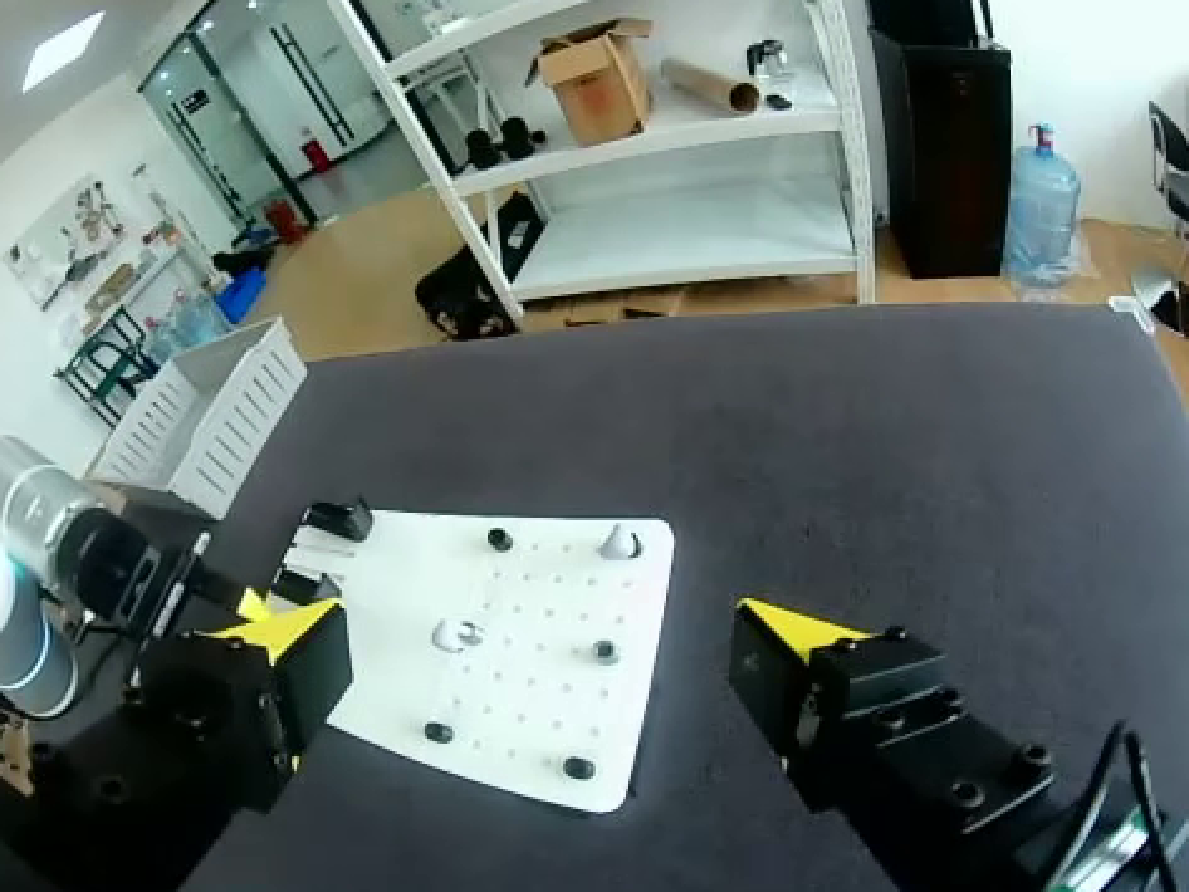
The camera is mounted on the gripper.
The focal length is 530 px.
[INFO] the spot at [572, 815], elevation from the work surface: 0 millimetres
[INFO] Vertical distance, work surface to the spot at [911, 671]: 174 millimetres
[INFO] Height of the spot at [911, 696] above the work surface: 170 millimetres
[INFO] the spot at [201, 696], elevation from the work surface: 215 millimetres
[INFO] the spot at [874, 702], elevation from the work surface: 173 millimetres
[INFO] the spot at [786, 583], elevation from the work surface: 0 millimetres
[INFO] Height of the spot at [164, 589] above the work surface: 93 millimetres
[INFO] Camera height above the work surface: 260 millimetres
